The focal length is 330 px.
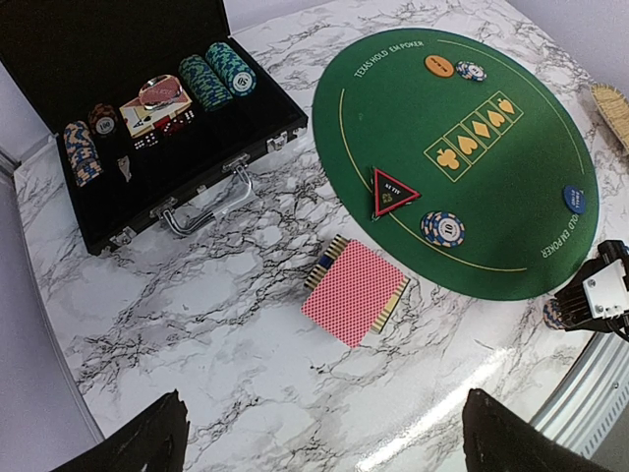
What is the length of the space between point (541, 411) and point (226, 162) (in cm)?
47.8

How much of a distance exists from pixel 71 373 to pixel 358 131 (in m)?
0.464

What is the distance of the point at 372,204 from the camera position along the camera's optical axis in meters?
0.375

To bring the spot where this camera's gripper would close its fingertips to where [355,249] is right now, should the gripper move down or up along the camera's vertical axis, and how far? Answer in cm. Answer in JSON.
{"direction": "up", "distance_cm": 4.7}

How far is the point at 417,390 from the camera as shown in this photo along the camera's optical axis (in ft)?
1.027

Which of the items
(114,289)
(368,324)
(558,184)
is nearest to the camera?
(368,324)

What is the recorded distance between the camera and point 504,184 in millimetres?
399

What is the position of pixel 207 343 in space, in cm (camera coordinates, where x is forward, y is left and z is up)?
(31.7, 11.6, -10.4)

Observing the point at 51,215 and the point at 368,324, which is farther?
the point at 51,215

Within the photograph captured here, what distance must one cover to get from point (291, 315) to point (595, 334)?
1.373 ft

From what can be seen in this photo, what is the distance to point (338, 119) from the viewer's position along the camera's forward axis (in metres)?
0.412

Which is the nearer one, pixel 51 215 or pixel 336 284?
pixel 336 284

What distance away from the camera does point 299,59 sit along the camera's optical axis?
44.8cm

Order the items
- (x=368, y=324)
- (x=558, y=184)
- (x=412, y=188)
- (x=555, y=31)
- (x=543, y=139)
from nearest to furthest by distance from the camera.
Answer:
1. (x=368, y=324)
2. (x=412, y=188)
3. (x=558, y=184)
4. (x=543, y=139)
5. (x=555, y=31)

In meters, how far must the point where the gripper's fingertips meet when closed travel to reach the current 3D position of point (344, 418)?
0.243

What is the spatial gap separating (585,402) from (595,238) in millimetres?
243

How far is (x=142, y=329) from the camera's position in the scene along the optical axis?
0.315 metres

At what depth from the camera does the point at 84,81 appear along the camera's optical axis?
318 millimetres

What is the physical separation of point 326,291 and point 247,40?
0.419 meters

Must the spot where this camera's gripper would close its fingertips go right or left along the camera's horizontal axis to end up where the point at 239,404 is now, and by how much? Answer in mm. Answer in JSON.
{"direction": "left", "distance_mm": 82}

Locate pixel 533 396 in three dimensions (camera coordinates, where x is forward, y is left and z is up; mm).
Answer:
(313, -255, -185)

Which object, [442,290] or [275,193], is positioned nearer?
[442,290]

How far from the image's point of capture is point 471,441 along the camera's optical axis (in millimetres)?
83

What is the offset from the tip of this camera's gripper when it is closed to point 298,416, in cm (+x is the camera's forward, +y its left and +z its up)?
(20.7, 2.3, -12.0)

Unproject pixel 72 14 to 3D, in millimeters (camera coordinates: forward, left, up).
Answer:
(240, 282, 259)

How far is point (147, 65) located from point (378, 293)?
418 millimetres

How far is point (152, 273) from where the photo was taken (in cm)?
33.5
